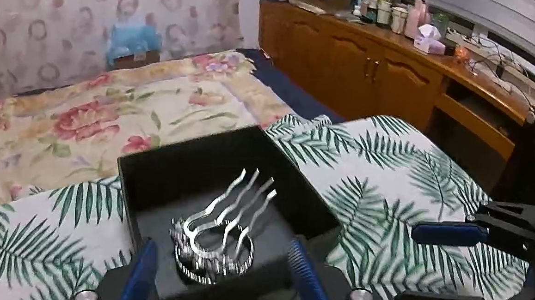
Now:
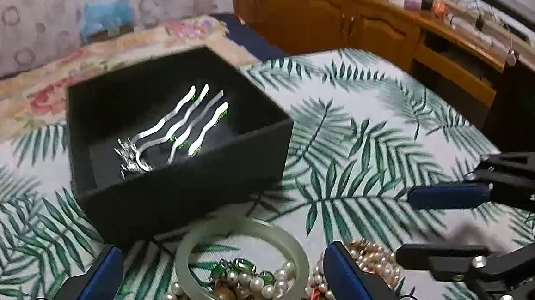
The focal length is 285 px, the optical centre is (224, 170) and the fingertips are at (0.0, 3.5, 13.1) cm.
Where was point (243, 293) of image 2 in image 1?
out of view
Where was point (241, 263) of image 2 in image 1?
out of view
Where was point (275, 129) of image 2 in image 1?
[329, 238]
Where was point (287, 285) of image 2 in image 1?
out of view
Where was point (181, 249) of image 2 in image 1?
out of view
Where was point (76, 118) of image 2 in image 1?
[126, 189]
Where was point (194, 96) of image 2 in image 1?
[244, 179]
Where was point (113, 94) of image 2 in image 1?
[162, 167]
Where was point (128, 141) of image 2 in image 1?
[181, 221]
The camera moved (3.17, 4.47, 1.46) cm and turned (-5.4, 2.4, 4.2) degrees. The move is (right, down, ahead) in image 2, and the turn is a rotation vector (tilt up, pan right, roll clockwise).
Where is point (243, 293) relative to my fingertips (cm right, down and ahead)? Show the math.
Same point in image 1: out of view, so can't triangulate
Depth by eye ≈ 13.0 cm
Right of the camera ≈ 0.9 cm
Down from the camera ≈ 6.0 cm
From the fingertips = (right, down, depth) − fingertips = (0.9, 6.0, 13.0) − (0.0, 3.5, 13.1) = (0.9, 2.5, -0.1) cm
Between the fingers? no
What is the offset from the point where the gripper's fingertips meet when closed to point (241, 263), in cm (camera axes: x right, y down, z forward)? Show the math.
Same point in image 1: out of view, so can't triangulate
Depth by eye ≈ 14.7 cm
Right of the camera ≈ 0.9 cm
Down from the camera ≈ 5.0 cm
From the fingertips = (right, down, depth) − fingertips = (0.9, 5.0, 14.7) − (0.0, 3.5, 13.1) = (0.9, 1.5, 1.6) cm
Between the fingers? no
